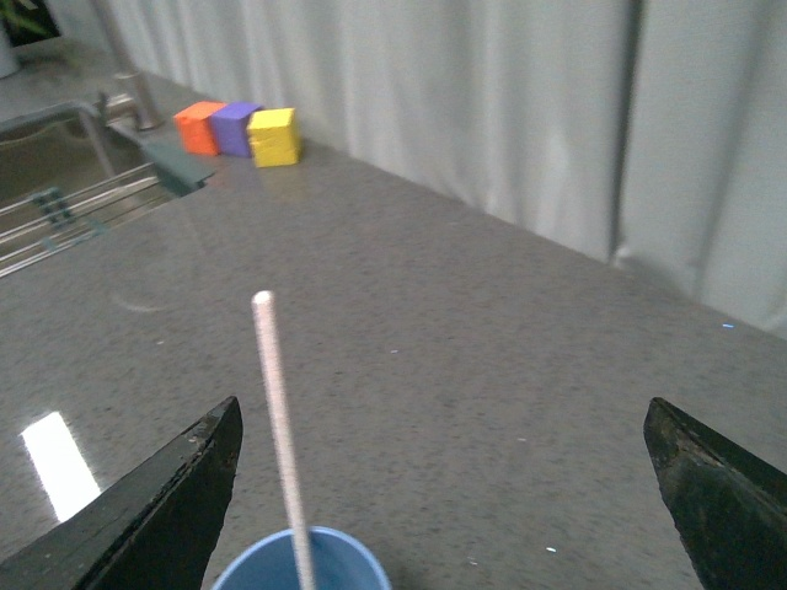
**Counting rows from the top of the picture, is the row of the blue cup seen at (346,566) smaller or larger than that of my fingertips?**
larger

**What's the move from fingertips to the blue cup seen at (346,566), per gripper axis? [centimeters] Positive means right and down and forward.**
[-3.0, 14.8, 5.6]

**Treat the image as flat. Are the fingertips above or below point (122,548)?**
above

